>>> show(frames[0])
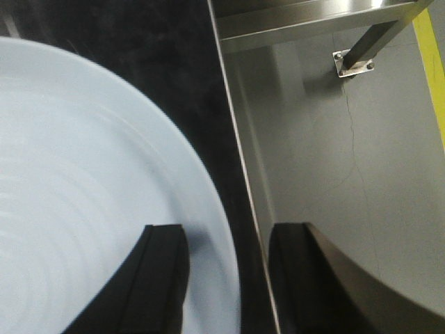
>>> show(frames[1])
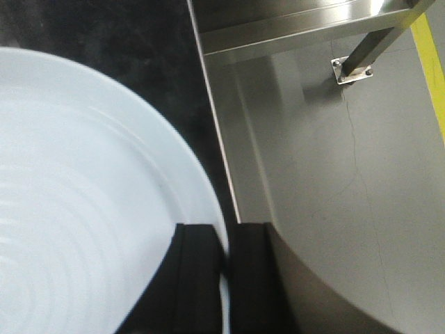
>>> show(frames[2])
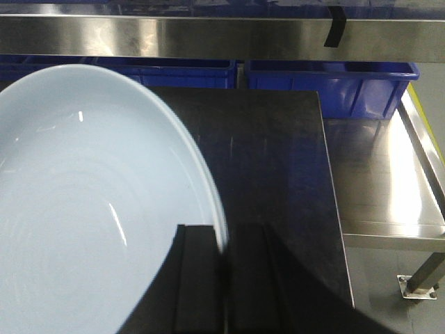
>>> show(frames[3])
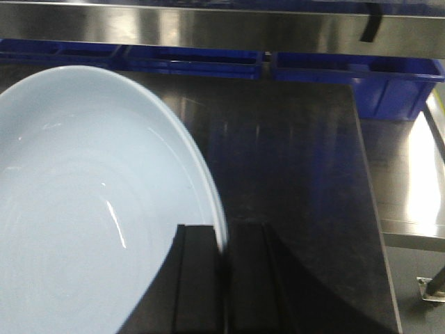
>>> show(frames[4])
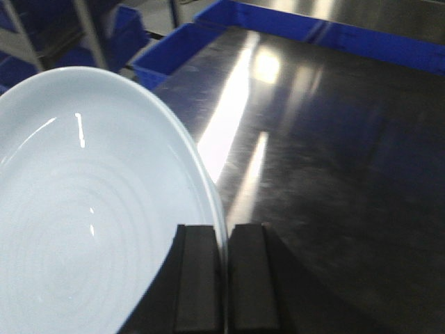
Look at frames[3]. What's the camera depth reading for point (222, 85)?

around 52.2 cm

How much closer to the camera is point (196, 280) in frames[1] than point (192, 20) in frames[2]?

35.1 cm

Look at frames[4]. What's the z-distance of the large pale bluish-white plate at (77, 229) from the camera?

around 17.1 cm

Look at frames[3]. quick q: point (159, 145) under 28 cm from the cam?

yes

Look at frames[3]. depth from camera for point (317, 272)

around 31.4 cm

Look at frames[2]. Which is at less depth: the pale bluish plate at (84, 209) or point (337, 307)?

point (337, 307)

